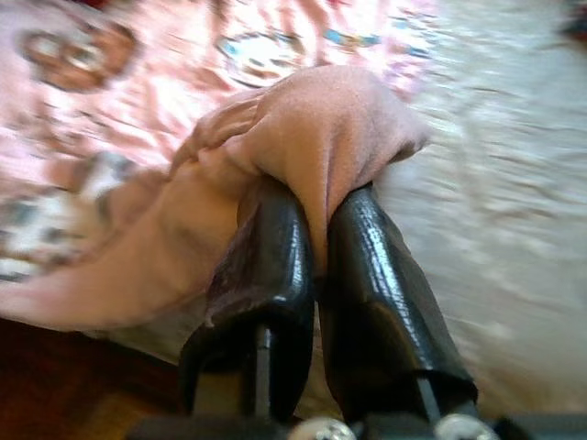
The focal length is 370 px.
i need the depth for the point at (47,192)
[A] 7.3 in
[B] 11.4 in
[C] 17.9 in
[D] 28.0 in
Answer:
C
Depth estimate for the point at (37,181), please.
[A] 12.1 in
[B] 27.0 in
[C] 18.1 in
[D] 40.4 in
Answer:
C
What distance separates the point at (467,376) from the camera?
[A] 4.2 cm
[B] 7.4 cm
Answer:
B
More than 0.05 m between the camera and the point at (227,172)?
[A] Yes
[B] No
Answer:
A
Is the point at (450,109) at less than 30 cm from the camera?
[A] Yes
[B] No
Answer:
B
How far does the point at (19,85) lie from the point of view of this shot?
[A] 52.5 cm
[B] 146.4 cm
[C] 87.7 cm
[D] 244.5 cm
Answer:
A
